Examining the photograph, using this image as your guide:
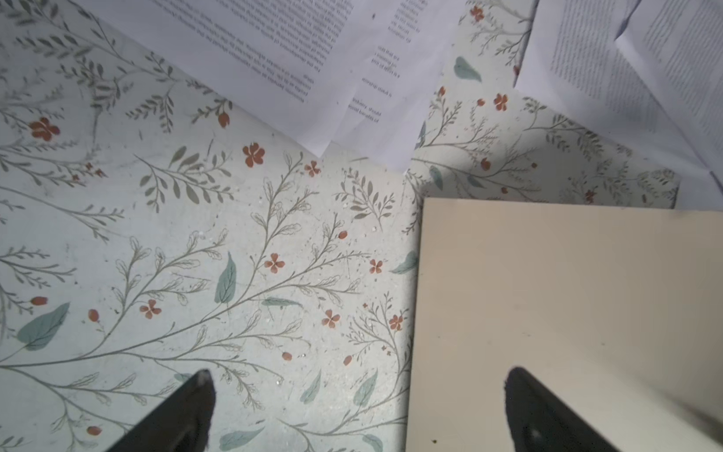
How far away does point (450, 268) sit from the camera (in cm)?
24.6

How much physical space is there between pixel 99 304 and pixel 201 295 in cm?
6.2

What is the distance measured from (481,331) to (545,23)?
0.292 metres

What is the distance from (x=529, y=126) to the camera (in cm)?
29.6

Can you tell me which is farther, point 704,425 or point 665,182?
point 665,182

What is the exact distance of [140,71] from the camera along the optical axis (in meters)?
0.201

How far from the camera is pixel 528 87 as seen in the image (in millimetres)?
293

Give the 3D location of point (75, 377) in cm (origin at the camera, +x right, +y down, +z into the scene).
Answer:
(-18.9, 9.3, 19.5)

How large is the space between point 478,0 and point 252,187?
267mm

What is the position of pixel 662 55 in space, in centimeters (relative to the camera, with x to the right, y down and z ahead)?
(35.6, -18.9, 34.6)

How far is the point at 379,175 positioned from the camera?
251 millimetres

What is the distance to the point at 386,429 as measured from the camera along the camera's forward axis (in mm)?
257

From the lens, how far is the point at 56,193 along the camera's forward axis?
19.0 cm

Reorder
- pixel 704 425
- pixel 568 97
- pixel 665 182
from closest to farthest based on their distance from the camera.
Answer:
pixel 704 425 → pixel 568 97 → pixel 665 182

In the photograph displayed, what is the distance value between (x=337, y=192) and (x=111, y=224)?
158 mm

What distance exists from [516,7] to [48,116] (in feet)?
1.296

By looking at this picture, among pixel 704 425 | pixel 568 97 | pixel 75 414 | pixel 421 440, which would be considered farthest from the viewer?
pixel 568 97

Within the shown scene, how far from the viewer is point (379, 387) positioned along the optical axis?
25.5cm

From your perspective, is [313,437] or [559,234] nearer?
[559,234]

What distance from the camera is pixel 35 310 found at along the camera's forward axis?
0.188 metres

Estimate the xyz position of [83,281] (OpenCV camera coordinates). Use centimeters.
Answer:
(-18.4, 3.4, 19.5)

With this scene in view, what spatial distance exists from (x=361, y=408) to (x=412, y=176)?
18.9 centimetres
